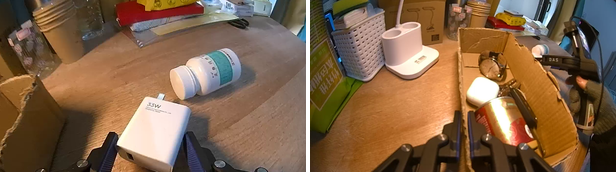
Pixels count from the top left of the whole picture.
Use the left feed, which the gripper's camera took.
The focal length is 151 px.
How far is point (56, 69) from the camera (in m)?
0.242
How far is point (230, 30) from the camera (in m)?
0.259
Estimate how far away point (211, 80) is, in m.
0.141
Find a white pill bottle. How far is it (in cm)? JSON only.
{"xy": [209, 72], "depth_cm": 13.9}
